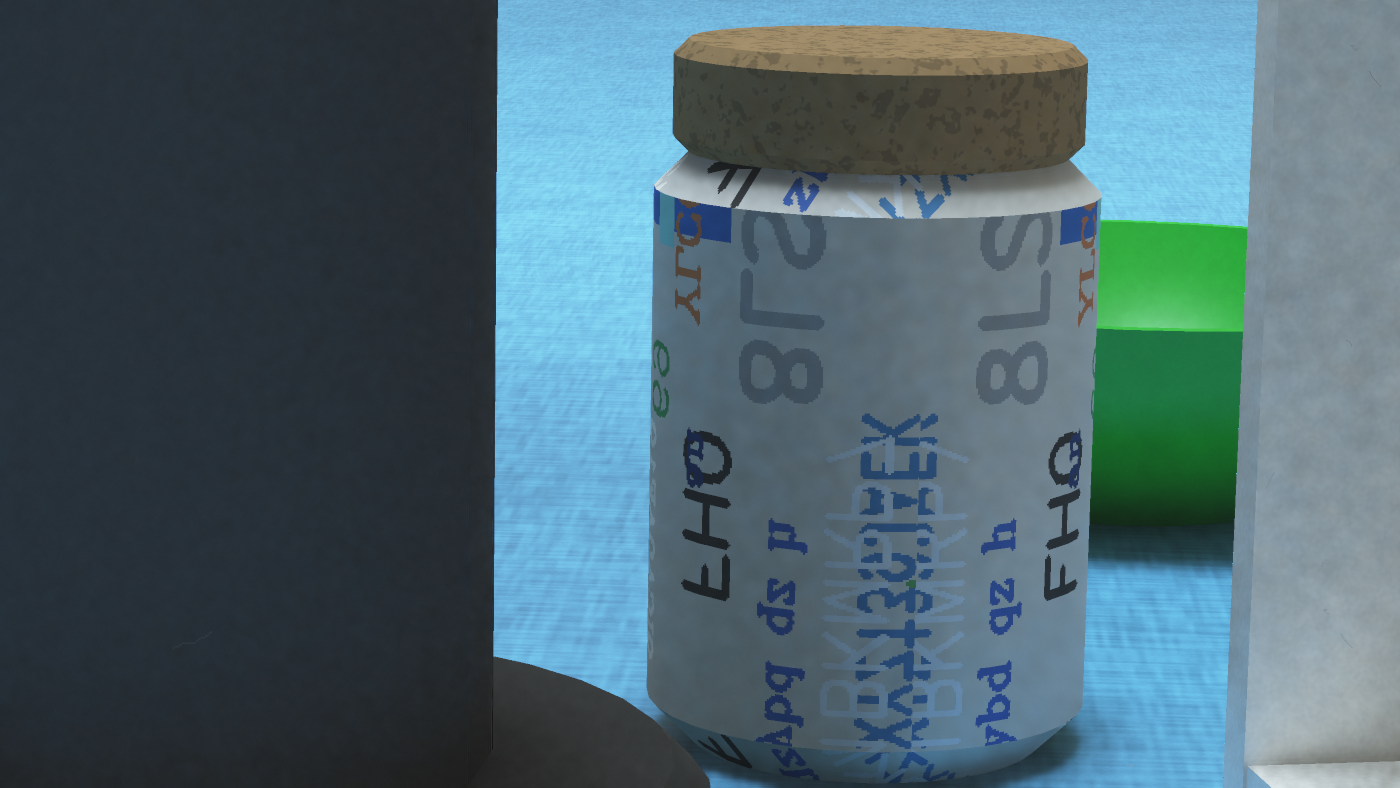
Operator: How far off is the jar near 872,400 from pixel 449,153 in centimetres? Answer in a sentence.
Robot: Measured in 3D, the distance from pixel 449,153 to the jar near 872,400 is 13.5 centimeters.
Operator: Work out how far pixel 845,36 is from pixel 513,657. Measure in centimetres. Answer in a sentence.
Robot: Pixel 845,36 and pixel 513,657 sit about 11.2 centimeters from each other.
Operator: If you measured from the camera, would pixel 513,657 or the jar near 872,400 be closer? Answer in a sentence.
Robot: Of pixel 513,657 and the jar near 872,400, nearest the camera position is the jar near 872,400.
